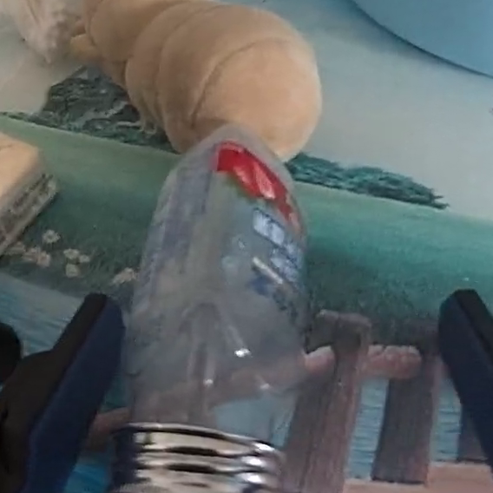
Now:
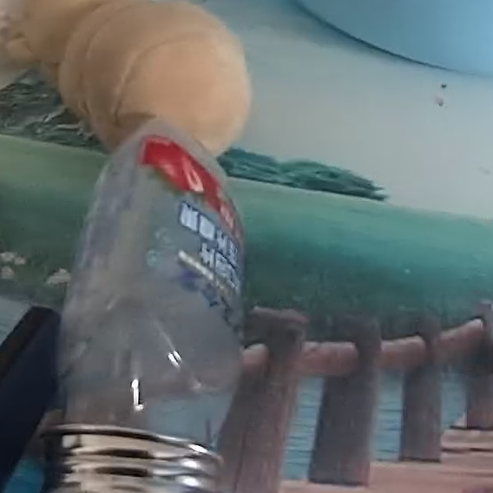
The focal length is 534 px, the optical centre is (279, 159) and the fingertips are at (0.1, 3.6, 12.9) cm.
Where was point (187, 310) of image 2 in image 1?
[259, 314]
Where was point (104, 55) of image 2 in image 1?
[181, 59]
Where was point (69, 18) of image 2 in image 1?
[137, 17]
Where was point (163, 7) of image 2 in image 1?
[237, 12]
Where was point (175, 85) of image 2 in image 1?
[253, 92]
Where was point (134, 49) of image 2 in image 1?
[214, 55]
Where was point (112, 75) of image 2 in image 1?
[190, 78]
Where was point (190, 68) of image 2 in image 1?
[268, 75]
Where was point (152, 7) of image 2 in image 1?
[226, 11]
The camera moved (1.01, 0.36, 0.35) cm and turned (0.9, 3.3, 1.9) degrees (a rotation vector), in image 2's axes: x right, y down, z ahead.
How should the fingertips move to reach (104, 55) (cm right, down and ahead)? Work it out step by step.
Match in image 1: (181, 59)
Lens distortion: too large to triangulate
Depth: about 11.9 cm
Right of the camera: about -4.1 cm
Down from the camera: about -2.4 cm
From the fingertips = (right, down, depth) - fingertips = (-4.1, -2.4, 11.9) - (0.1, 3.6, 12.9) = (-4.2, -6.0, -1.0) cm
Would the fingertips close on that exact spot? no
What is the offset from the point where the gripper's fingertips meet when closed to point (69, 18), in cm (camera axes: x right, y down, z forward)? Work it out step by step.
Match in image 1: (137, 17)
Lens distortion: too large to triangulate
Depth: about 15.0 cm
Right of the camera: about -6.4 cm
Down from the camera: about -4.3 cm
From the fingertips = (right, down, depth) - fingertips = (-6.4, -4.3, 15.0) - (0.1, 3.6, 12.9) = (-6.5, -7.9, 2.1) cm
Would the fingertips close on that exact spot? no
